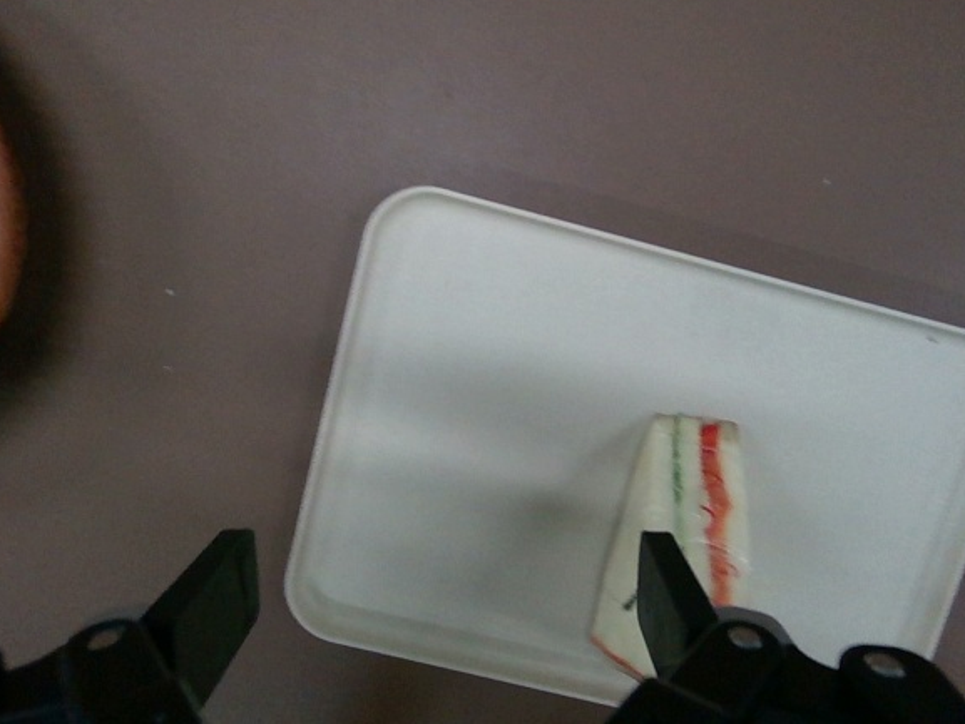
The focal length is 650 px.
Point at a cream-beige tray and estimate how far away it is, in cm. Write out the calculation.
Pixel: (480, 390)
Edge pixels: (324, 399), (963, 567)
Span in pixels = √((963 - 324)² + (567 - 399)²) = 661 px
Actual span ≈ 38.5 cm
Depth = focal length × actual span / span in pixels = 650 × 38.5 / 661 = 37.9 cm
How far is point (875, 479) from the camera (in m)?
0.372
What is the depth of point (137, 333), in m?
0.363
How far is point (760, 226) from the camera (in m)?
0.360
